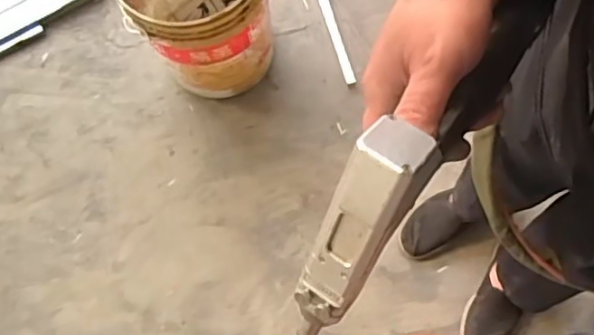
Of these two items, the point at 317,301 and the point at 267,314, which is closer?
the point at 317,301

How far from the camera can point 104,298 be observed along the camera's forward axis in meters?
1.346

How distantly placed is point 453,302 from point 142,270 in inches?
26.63

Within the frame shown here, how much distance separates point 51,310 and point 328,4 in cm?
94.0

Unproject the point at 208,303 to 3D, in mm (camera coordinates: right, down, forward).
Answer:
(-186, 293, 1335)

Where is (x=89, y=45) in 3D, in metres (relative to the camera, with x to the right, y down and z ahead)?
(-0.495, -0.294, 1.532)

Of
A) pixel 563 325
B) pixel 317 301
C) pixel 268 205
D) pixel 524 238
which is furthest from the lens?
pixel 268 205

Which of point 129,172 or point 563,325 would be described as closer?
point 563,325

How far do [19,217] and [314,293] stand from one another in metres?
1.226

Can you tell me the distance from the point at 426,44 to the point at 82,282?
1188 millimetres

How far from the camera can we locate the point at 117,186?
1430 millimetres

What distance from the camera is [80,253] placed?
4.529ft

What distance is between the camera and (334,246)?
1.134 feet

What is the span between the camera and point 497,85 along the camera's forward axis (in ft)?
1.255

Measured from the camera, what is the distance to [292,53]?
4.874ft

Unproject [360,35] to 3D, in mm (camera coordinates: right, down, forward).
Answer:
(158, -321, 1491)

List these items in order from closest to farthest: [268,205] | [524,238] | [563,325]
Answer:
[524,238] → [563,325] → [268,205]

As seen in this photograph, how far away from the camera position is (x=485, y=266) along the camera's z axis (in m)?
1.303

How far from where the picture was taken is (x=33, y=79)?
1.510 m

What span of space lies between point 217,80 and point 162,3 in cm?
25.7

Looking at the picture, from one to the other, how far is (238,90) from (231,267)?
1.351 ft

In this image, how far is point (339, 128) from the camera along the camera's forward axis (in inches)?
55.93
